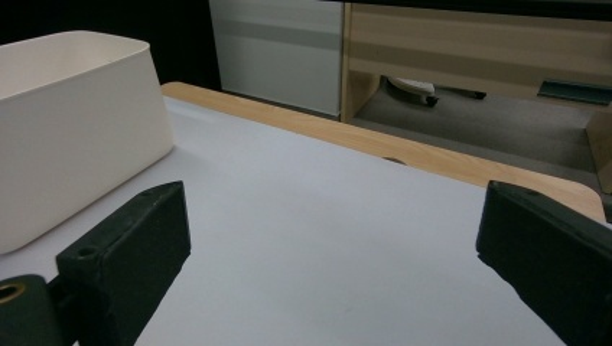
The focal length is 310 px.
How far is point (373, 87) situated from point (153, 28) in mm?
1245

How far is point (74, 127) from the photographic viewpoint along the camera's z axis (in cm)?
31.8

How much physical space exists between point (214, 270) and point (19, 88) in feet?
1.22

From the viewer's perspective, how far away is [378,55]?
4.546 feet

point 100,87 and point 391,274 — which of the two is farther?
point 100,87

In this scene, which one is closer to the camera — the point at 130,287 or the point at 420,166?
the point at 130,287

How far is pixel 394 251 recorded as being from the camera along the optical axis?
30.7cm

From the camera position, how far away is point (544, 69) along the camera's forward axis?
1121 mm

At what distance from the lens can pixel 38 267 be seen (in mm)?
303

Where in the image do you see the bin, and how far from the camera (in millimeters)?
(72, 136), 320 millimeters

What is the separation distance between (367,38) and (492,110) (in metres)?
0.96

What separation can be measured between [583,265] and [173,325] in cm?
27.4

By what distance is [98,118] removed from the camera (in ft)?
1.11

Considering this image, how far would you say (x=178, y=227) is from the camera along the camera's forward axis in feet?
0.28

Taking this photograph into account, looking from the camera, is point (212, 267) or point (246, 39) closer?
point (212, 267)

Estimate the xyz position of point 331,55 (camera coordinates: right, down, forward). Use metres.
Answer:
(0.121, -0.550, 1.471)

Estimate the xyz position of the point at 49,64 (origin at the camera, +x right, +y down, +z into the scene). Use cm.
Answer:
(-35.1, -14.9, 42.8)

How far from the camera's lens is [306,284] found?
28.2 centimetres
